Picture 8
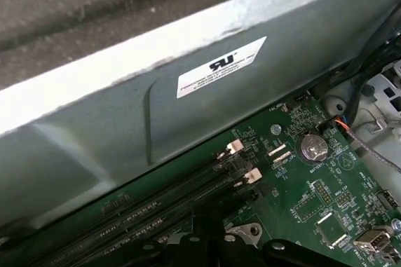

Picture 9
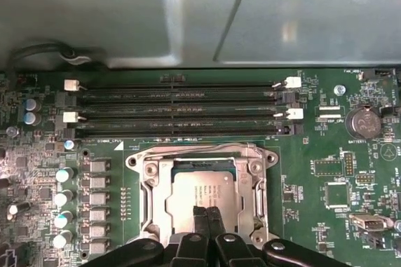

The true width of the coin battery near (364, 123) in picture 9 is 2.4 cm.
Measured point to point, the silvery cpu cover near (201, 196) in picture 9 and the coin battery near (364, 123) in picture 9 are 12.2 cm apart.
